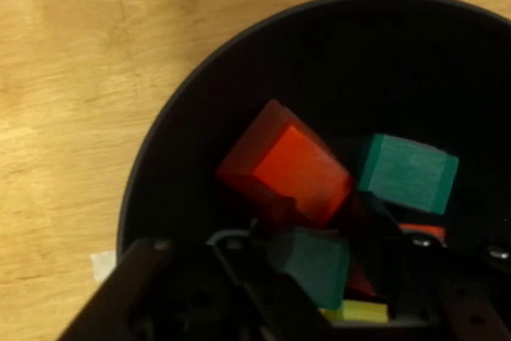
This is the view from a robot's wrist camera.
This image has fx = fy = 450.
Operator: How wide should I open the fingers to get around the green block at <408, 173>, in centimeters? Format: JSON
Robot: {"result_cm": 3.5}
